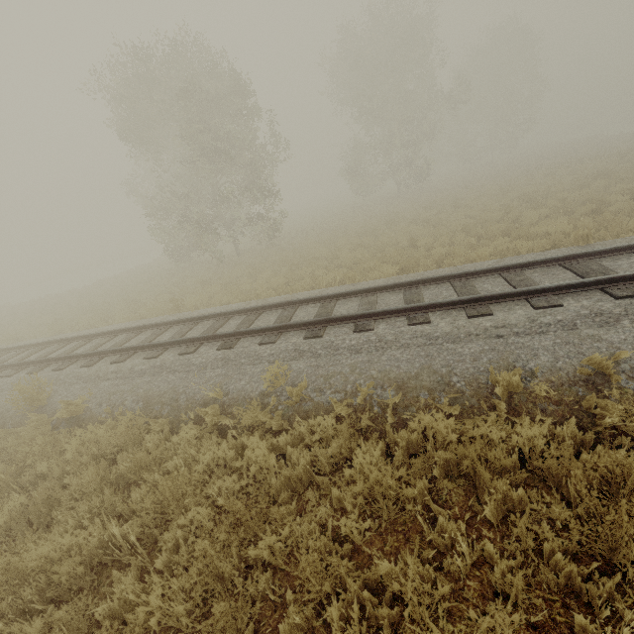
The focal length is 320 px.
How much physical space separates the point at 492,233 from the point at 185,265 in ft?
69.4

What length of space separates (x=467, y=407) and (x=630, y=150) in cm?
2665

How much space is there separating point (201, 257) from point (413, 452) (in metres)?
25.0

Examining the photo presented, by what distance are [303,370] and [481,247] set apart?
829 cm

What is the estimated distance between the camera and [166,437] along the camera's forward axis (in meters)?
5.60

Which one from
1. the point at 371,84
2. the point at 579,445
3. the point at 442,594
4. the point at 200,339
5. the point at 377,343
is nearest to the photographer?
the point at 442,594

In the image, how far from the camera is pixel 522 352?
4836 millimetres

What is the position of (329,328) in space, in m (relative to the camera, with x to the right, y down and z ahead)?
(0.27, 0.25, 6.98)

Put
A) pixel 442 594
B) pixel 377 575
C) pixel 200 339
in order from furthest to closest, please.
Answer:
1. pixel 200 339
2. pixel 377 575
3. pixel 442 594

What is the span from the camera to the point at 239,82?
668 inches

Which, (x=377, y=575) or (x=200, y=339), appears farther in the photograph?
(x=200, y=339)

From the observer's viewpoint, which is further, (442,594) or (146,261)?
(146,261)

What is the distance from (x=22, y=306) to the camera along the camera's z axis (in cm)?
2598

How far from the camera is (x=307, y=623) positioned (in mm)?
2863

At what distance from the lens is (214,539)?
11.7ft

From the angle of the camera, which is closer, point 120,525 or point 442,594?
point 442,594

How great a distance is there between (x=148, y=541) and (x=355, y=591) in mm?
2780

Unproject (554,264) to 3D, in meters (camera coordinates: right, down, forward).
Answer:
(5.20, -1.14, 6.95)

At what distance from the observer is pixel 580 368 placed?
4156 millimetres

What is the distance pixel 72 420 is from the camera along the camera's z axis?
22.3 feet

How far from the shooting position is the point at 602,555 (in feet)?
9.34
